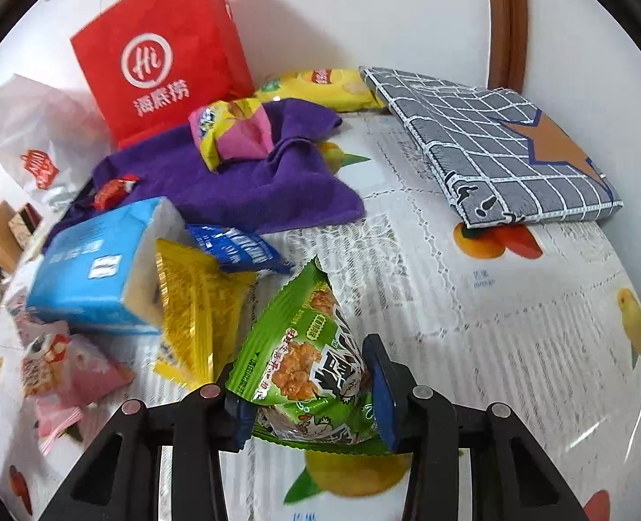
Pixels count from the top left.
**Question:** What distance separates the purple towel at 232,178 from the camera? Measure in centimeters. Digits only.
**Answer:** 24.8

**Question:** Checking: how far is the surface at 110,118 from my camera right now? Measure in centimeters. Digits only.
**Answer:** 28.2

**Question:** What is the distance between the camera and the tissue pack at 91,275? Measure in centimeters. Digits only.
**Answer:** 12.3

